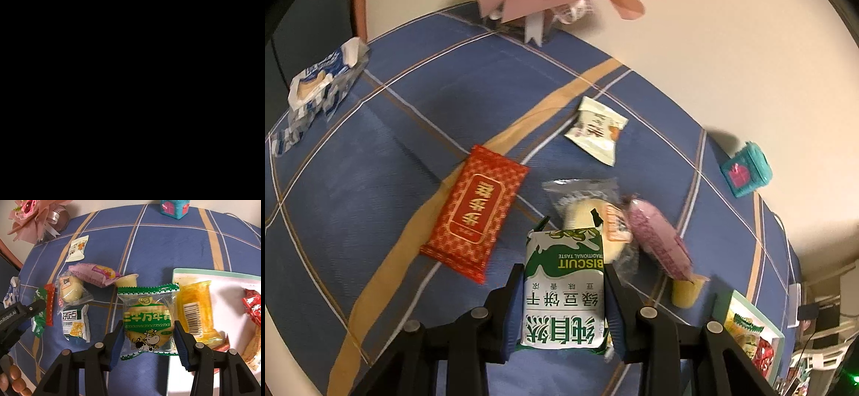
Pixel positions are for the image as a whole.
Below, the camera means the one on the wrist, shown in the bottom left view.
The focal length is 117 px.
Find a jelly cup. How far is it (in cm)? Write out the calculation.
Position in the image: (127, 281)
Edges: (115, 281), (136, 280)
Apparent span = √((136 - 115)² + (281 - 280)²) = 21 px
Actual span ≈ 3.4 cm
Distance from the camera = focal length · actual span / apparent span = 117 · 3.4 / 21 = 18.9 cm
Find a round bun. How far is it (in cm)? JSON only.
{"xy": [70, 289], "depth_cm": 18.0}
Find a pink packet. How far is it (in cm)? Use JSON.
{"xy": [92, 275], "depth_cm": 18.4}
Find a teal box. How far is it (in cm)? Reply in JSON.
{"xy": [174, 203], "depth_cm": 24.5}
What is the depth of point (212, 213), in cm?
30.2
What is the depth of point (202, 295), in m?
0.150
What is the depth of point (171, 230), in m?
0.267
